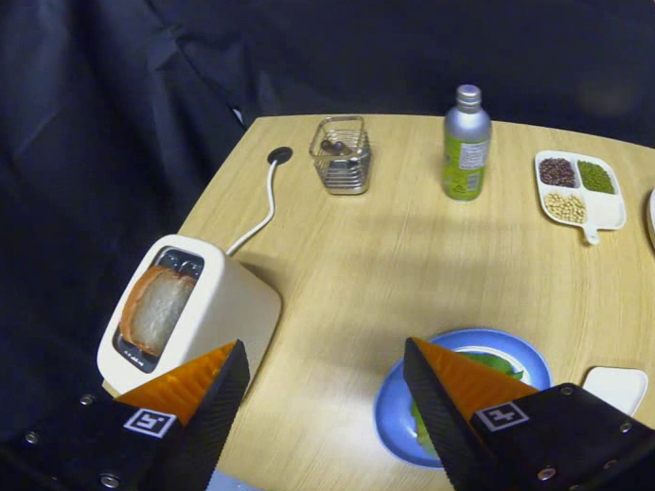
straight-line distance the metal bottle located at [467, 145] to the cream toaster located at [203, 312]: 36.6 cm.
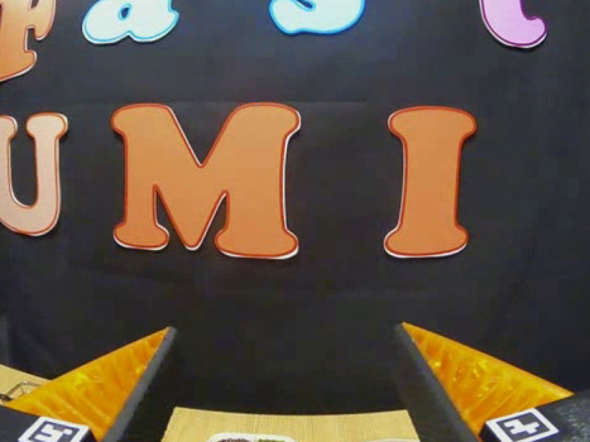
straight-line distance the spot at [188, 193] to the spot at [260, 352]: 37.7 cm.
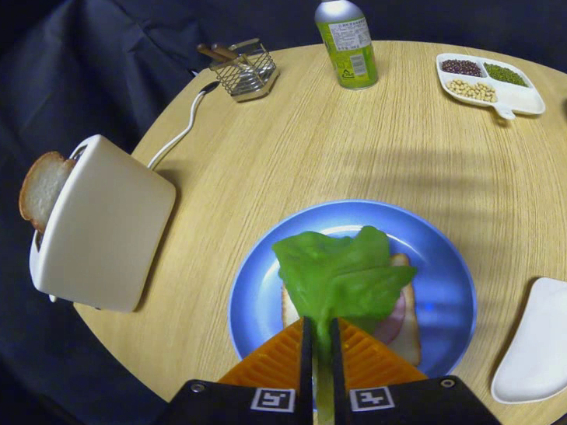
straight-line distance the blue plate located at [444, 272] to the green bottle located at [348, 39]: 32.1 cm.
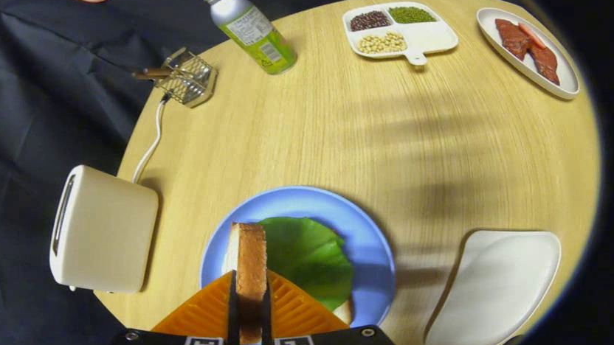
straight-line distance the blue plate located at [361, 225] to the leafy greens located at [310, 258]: 5.5 cm.
